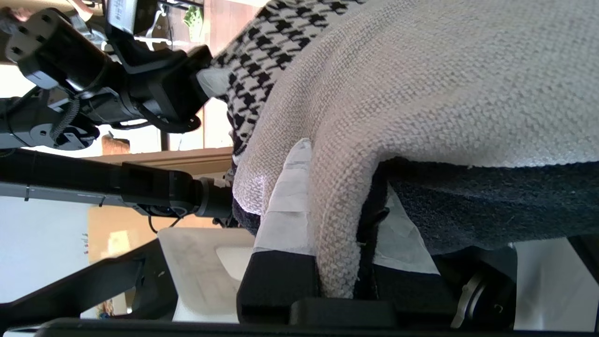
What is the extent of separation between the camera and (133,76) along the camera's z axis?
321mm

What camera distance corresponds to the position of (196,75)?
0.321m

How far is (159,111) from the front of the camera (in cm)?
32.6

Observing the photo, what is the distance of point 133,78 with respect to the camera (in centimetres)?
32.2

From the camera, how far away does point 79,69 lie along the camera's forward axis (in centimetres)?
30.8

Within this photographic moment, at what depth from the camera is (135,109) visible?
33.2 centimetres

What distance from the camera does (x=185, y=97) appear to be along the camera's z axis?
326mm

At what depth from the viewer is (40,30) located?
0.936 ft

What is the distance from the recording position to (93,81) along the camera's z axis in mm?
318
